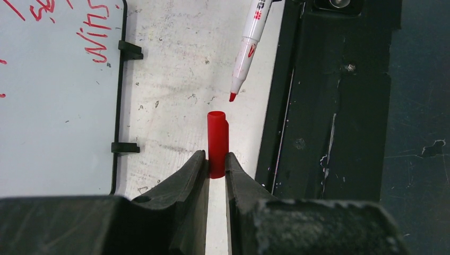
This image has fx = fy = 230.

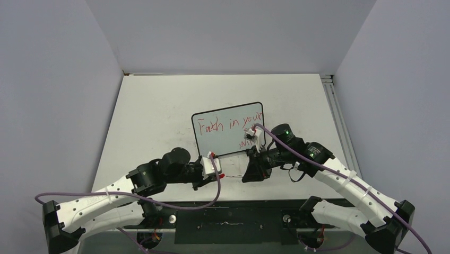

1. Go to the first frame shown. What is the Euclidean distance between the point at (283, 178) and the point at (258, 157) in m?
Looks like 0.042 m.
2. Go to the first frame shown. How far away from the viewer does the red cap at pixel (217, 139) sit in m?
Maybe 0.136 m.
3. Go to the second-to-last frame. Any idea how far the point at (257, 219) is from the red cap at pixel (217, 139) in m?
Roughly 0.105 m in a straight line.
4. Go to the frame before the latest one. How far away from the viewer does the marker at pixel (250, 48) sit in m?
0.118 m or so.
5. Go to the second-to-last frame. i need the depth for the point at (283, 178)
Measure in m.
Estimated at 0.309 m.
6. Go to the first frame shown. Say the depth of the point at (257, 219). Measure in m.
0.032 m, roughly.
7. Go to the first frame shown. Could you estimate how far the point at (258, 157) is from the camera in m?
0.315 m, roughly.
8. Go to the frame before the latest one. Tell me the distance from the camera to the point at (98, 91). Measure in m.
Maybe 0.294 m.
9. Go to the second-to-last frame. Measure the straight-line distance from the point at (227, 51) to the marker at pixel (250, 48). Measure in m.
Around 0.237 m, point to point.
